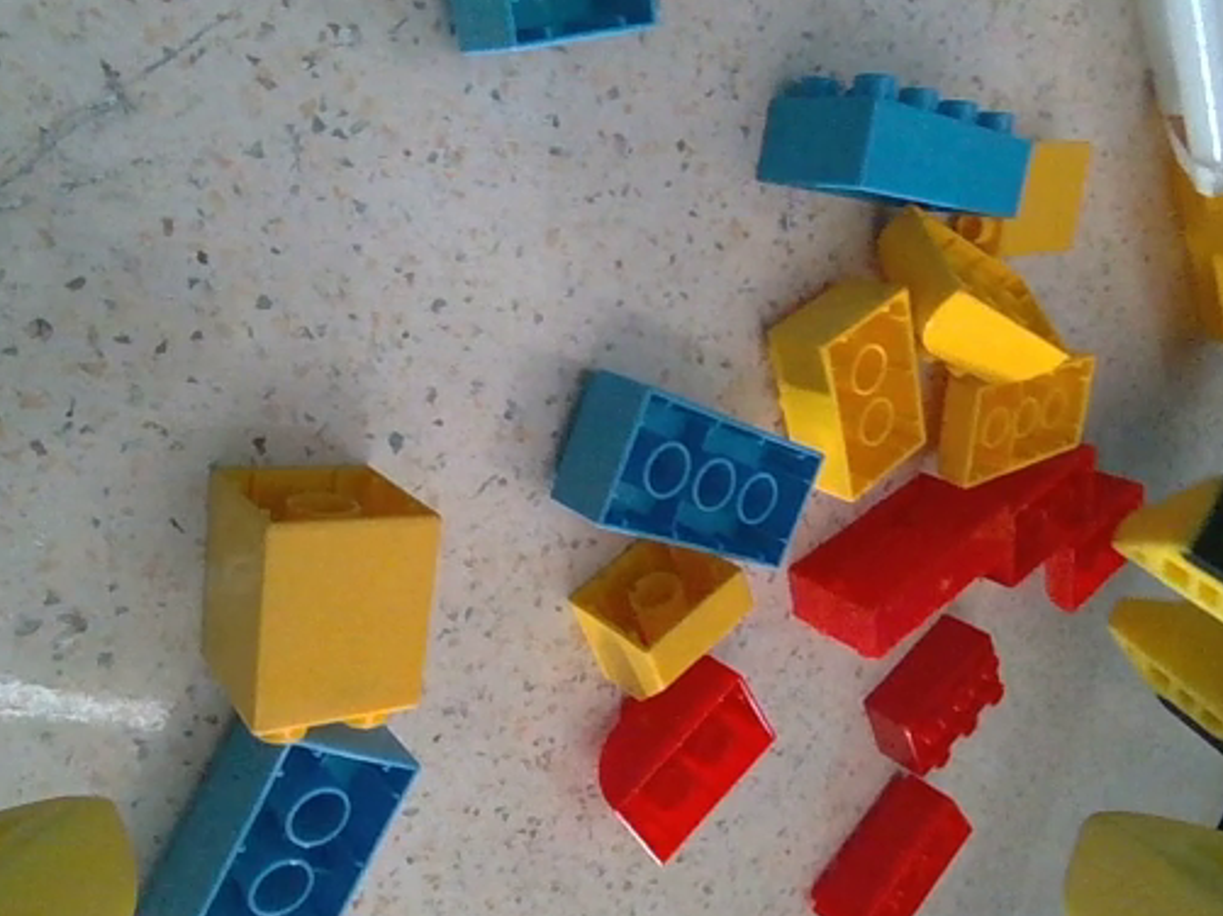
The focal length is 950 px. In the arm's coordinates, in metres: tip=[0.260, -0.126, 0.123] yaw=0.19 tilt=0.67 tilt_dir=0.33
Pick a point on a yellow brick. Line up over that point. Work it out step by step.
Yellow brick: at (320, 595)
Spot straight below the gripper: (287, 567)
Error right in the picture ≈ 0.005 m
Error up in the picture ≈ -0.006 m
Picture right, in the arm's axes = (cos(yaw), sin(yaw)) = (cos(0.19), sin(0.19)) = (0.982, 0.189)
Picture up, in the arm's axes = (-sin(yaw), cos(yaw)) = (-0.189, 0.982)
Move = error right * picture right + error up * picture up = 0.005 * (0.982, 0.189) + (-0.006) * (-0.189, 0.982) = (0.006, -0.005) m
Goal = tip + move = (0.260, -0.126) + (0.006, -0.005) = (0.266, -0.131) m
Distance to move = sqrt(0.006^2 + (-0.005)^2) = 0.008 m
Lined up before moving (within 0.02 m)? 0.008 < 0.02, so yes
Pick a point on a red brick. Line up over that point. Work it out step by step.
Red brick: at (688, 756)
Spot straight below the gripper: (287, 567)
Error right in the picture ≈ 0.101 m
Error up in the picture ≈ -0.089 m
Picture right, in the arm's axes = (cos(yaw), sin(yaw)) = (cos(0.19), sin(0.19)) = (0.982, 0.189)
Picture up, in the arm's axes = (-sin(yaw), cos(yaw)) = (-0.189, 0.982)
Move = error right * picture right + error up * picture up = 0.101 * (0.982, 0.189) + (-0.089) * (-0.189, 0.982) = (0.116, -0.068) m
Goal = tip + move = (0.260, -0.126) + (0.116, -0.068) = (0.376, -0.194) m
Distance to move = sqrt(0.116^2 + (-0.068)^2) = 0.134 m
Lined up before moving (within 0.02 m)? 0.134 >= 0.02, so no
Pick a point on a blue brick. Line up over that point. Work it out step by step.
Blue brick: at (266, 883)
Spot straight below the gripper: (287, 567)
Error right in the picture ≈ -0.009 m
Error up in the picture ≈ -0.072 m
Picture right, in the arm's axes = (cos(yaw), sin(yaw)) = (cos(0.19), sin(0.19)) = (0.982, 0.189)
Picture up, in the arm's axes = (-sin(yaw), cos(yaw)) = (-0.189, 0.982)
Move = error right * picture right + error up * picture up = -0.009 * (0.982, 0.189) + (-0.072) * (-0.189, 0.982) = (0.005, -0.072) m
Goal = tip + move = (0.260, -0.126) + (0.005, -0.072) = (0.265, -0.198) m
Distance to move = sqrt(0.005^2 + (-0.072)^2) = 0.072 m
Lined up before moving (within 0.02 m)? 0.072 >= 0.02, so no
